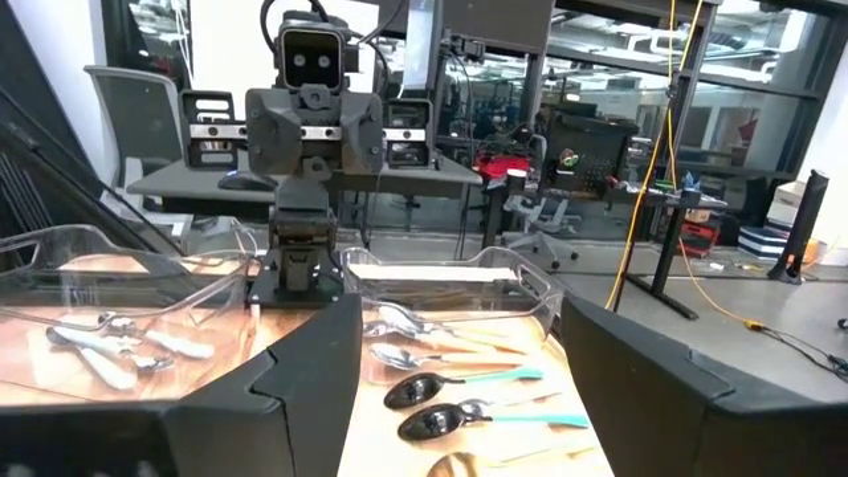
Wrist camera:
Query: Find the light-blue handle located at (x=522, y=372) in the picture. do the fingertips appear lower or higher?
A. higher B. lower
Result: A
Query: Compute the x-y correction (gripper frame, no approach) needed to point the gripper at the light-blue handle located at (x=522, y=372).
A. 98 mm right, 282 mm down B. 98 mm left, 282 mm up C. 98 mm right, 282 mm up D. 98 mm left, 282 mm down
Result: A
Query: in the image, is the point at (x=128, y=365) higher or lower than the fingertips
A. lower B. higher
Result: A
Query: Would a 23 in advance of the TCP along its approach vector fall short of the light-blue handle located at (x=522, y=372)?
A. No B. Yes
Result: A
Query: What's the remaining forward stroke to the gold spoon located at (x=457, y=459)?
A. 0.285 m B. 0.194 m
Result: B
